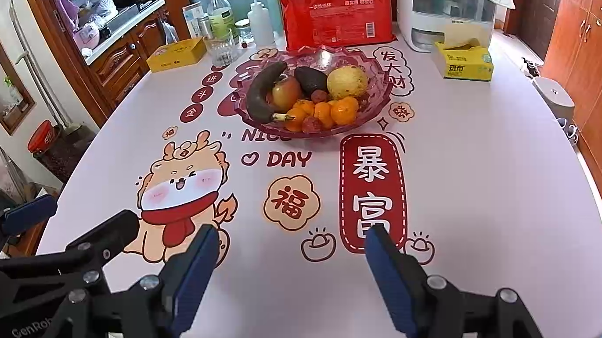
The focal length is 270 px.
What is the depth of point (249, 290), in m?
0.303
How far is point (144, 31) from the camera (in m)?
1.558
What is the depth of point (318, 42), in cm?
63.5
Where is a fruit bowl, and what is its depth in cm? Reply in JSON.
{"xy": [326, 58], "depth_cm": 53.1}
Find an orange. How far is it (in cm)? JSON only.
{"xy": [324, 108], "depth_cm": 42.7}
